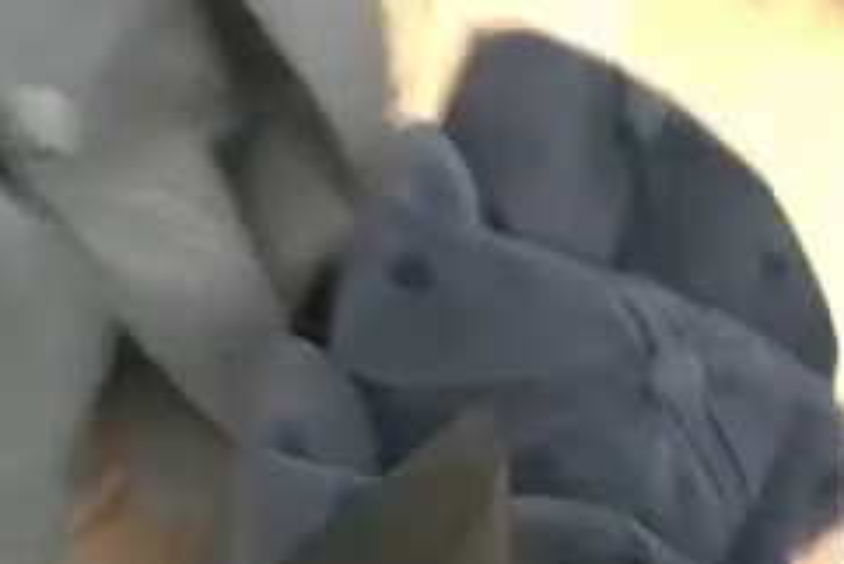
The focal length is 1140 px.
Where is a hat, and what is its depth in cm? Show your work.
Pixel: (607, 173)
Opposite edges: (448, 100), (807, 259)
Apparent size = √((807 - 448)² + (259 - 100)²) = 393 px
Physical size ≈ 13.0 cm
Distance = focal length × physical size / apparent size = 1140 × 13.0 / 393 = 37.7 cm
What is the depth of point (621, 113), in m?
0.370
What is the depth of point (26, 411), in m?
0.244
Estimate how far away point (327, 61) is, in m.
0.313
